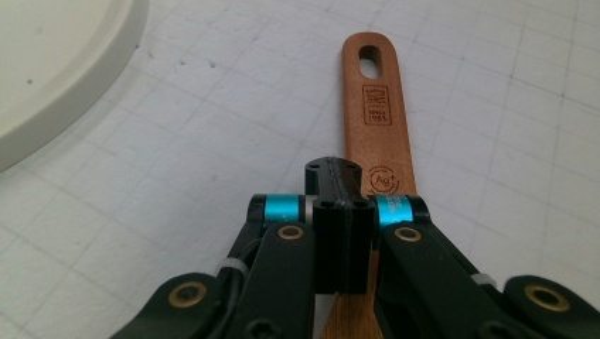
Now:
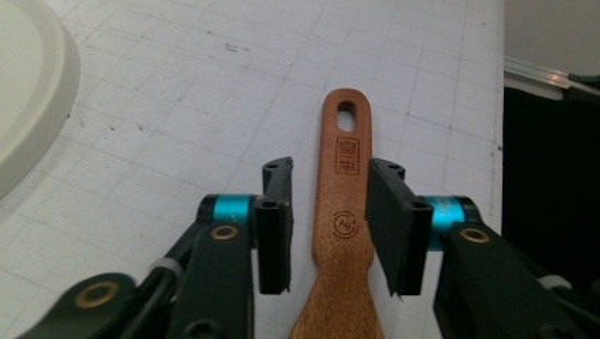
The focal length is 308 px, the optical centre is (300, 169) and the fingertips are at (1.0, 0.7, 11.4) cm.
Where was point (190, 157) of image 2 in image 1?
[266, 100]
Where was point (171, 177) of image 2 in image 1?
[246, 119]
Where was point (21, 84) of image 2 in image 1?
[93, 7]
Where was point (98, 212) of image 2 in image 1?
[168, 148]
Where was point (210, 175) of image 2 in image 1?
[288, 121]
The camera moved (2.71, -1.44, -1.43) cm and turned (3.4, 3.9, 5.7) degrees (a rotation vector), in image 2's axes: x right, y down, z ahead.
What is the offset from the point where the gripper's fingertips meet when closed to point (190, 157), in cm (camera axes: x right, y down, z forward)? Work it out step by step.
In image 1: (266, 100)
Lens distortion: small
Without the rotation = (266, 100) rotated by (-3.4, -3.9, -5.7) degrees = (239, 123)
Shift in x = 239 − 190 = 49 px
Pixels from centre = 239 − 300 = -61 px
Depth = (focal length × move right − pixels from centre × move ahead) / shift = (308 × 2.71 − (-61) × (-1.43)) / 49 = (834.68 − 87.23) / 49 = 747.45 / 49 = 15.3 cm
Right of the camera = (x − centre x) × depth / focal length = (190 − 300) × 15.3 / 308 = -5.5 cm
Down from the camera = (y − centre y) × depth / focal length = (157 − 169) × 15.3 / 308 = -0.6 cm
Offset = (right, down, depth) − fingertips = (-5.5, -0.6, 15.3) − (1.0, 0.7, 11.4) = (-6.5, -1.3, 3.9) cm
If I closed now, would that point be between the fingertips? no
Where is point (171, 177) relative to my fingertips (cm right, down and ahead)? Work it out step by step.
In image 1: (246, 119)
Lens distortion: small
Without the rotation = (246, 119) rotated by (-3.4, -3.9, -5.7) degrees = (221, 144)
Shift in x = 221 − 171 = 50 px
Pixels from centre = 221 − 300 = -79 px
Depth = (focal length × move right − pixels from centre × move ahead) / shift = (308 × 2.71 − (-79) × (-1.43)) / 50 = (834.68 − 112.97) / 50 = 721.71 / 50 = 14.4 cm
Right of the camera = (x − centre x) × depth / focal length = (171 − 300) × 14.4 / 308 = -6.0 cm
Down from the camera = (y − centre y) × depth / focal length = (177 − 169) × 14.4 / 308 = 0.4 cm
Offset = (right, down, depth) − fingertips = (-6.0, 0.4, 14.4) − (1.0, 0.7, 11.4) = (-7.0, -0.3, 3.0) cm
If I closed now, would that point be between the fingertips? no
